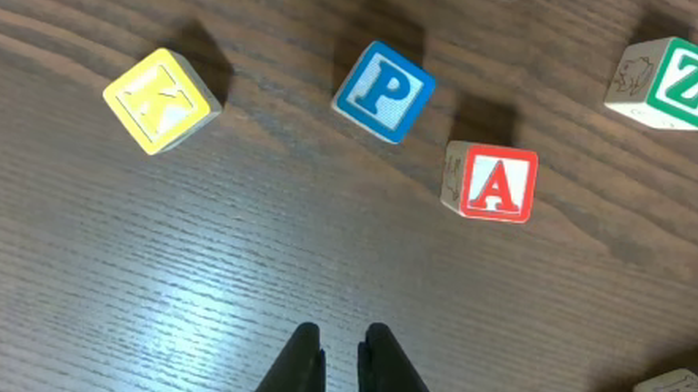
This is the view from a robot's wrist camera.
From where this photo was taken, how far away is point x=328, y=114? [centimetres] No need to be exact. 23 cm
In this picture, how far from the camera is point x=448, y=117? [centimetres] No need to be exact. 23 cm
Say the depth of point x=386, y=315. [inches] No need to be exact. 10 in
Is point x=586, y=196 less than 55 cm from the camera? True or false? true
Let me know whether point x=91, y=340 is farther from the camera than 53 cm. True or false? false
